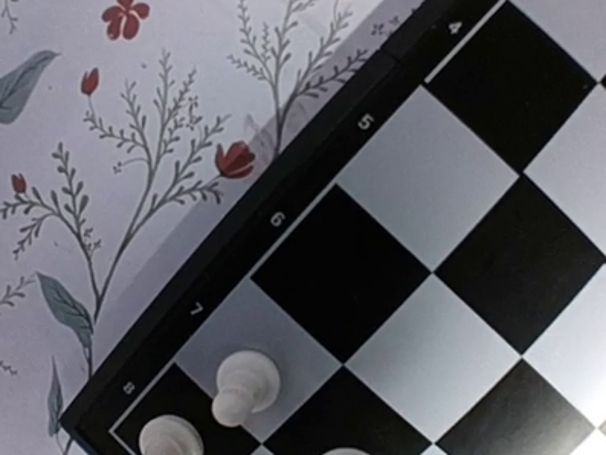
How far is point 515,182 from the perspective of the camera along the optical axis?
11.7 centimetres

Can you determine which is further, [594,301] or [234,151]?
[234,151]

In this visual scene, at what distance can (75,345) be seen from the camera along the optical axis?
155 mm

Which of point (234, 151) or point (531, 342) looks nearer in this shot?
point (531, 342)

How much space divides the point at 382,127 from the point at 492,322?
0.054m

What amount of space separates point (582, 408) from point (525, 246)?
46 millimetres

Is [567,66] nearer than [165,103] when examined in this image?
Yes

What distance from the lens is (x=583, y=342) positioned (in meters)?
0.115

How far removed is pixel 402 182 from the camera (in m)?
0.122

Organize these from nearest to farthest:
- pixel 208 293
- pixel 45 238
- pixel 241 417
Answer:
1. pixel 241 417
2. pixel 208 293
3. pixel 45 238

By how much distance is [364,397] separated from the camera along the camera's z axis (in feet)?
0.409

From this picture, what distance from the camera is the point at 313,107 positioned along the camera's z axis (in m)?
0.140

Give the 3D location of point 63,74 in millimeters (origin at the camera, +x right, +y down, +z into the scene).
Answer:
(-78, -49, 152)

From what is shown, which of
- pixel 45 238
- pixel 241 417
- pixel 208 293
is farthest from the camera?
pixel 45 238

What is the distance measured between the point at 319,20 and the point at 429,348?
9.3 centimetres

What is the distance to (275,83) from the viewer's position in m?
0.142

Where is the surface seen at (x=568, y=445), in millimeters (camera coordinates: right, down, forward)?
(69, 58, 117)

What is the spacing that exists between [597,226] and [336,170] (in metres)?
0.066

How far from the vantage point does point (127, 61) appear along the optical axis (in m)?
0.148

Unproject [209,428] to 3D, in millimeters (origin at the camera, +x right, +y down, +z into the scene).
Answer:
(-25, 54, 131)

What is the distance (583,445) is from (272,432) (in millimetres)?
83

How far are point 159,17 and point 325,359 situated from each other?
110mm

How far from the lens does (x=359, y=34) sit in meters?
0.138
